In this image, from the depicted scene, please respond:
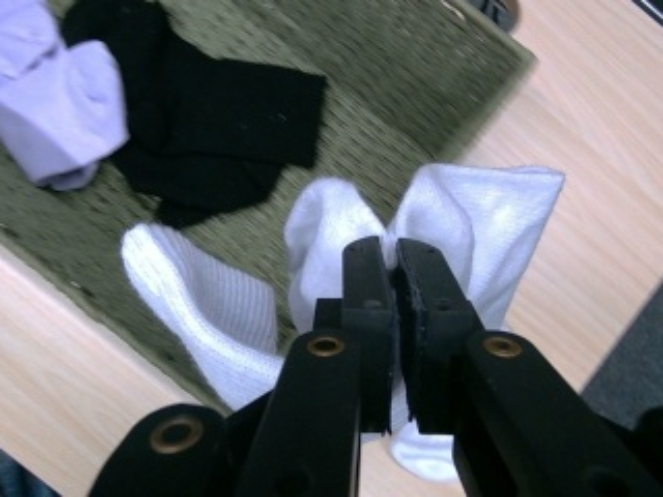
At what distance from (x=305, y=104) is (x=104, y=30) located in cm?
16.0

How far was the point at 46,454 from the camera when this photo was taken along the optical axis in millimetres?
351

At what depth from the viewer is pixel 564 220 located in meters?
0.359

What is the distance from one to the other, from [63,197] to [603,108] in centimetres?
43.8

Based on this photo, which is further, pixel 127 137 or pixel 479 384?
pixel 127 137

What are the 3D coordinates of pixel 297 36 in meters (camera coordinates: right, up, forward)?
(-0.027, 0.169, 0.358)

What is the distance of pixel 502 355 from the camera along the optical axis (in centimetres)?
6.8

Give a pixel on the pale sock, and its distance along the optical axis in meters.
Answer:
(36, 94), 0.340 meters

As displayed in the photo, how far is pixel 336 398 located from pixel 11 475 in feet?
1.522

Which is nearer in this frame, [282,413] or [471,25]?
[282,413]

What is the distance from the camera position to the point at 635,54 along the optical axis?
364 millimetres

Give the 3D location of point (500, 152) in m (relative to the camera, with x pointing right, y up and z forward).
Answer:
(0.137, 0.078, 0.360)

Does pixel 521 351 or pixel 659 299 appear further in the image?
pixel 659 299

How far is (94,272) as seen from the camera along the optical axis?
10.79 inches

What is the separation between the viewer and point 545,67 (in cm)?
36.3

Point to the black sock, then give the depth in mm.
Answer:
(199, 114), 344 mm

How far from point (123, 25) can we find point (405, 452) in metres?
0.392

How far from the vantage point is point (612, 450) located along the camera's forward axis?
49 mm

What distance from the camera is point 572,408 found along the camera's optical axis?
56 mm

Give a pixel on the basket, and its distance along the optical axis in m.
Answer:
[378, 63], 0.356 m
